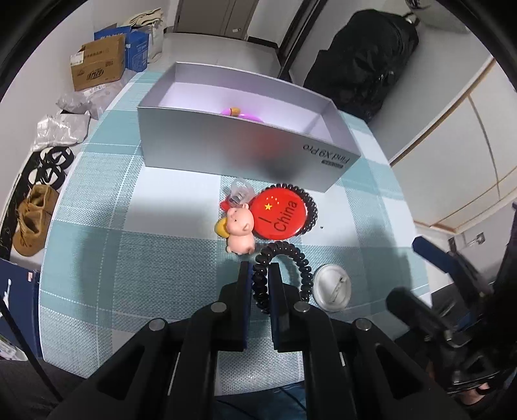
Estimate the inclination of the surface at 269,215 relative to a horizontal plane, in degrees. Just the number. 21
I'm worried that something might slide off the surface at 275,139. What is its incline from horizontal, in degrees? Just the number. 89
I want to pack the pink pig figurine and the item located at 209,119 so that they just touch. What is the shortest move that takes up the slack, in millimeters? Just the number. 39
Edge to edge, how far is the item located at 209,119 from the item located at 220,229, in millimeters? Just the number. 44
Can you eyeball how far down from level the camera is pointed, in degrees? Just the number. 56
